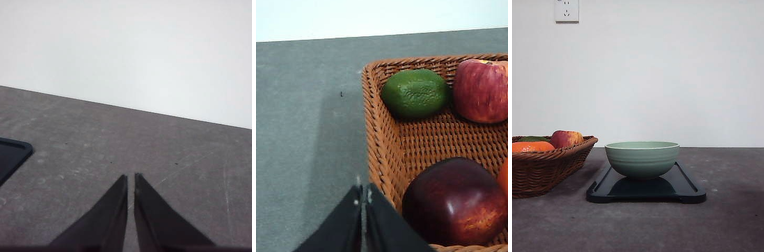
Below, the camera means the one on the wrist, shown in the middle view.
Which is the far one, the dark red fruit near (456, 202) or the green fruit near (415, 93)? green fruit
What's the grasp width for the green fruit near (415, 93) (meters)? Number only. 0.073
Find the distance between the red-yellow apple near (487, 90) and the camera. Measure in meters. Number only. 0.330
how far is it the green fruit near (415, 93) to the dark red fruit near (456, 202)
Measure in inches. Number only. 6.9
